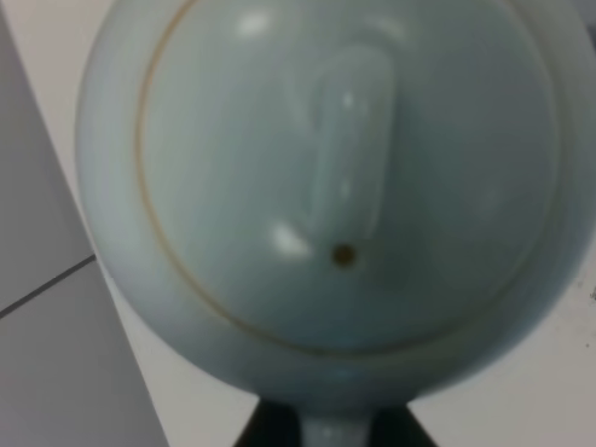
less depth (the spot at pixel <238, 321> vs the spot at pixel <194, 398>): spot at pixel <238, 321>
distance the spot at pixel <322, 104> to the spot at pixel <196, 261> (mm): 26
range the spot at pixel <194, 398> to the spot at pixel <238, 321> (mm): 231
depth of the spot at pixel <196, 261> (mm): 94
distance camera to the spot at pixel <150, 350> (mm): 315
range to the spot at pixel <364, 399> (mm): 98
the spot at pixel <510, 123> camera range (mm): 93
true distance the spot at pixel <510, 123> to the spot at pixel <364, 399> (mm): 41
